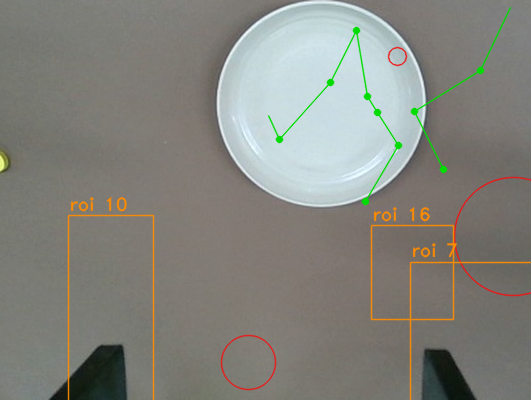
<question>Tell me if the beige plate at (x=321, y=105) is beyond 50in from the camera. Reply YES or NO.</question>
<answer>NO</answer>
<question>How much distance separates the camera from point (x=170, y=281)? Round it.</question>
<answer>~24in</answer>
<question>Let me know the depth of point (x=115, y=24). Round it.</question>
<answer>~20in</answer>
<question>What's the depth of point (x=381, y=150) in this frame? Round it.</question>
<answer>~20in</answer>
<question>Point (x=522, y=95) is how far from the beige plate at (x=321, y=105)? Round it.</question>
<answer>~8in</answer>
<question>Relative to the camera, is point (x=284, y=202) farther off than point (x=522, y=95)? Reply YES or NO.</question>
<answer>YES</answer>
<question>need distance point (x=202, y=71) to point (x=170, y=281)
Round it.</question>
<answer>~10in</answer>
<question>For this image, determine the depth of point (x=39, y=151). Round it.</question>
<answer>~22in</answer>
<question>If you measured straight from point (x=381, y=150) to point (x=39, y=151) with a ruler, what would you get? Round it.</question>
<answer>~14in</answer>
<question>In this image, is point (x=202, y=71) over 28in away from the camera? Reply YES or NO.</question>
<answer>NO</answer>
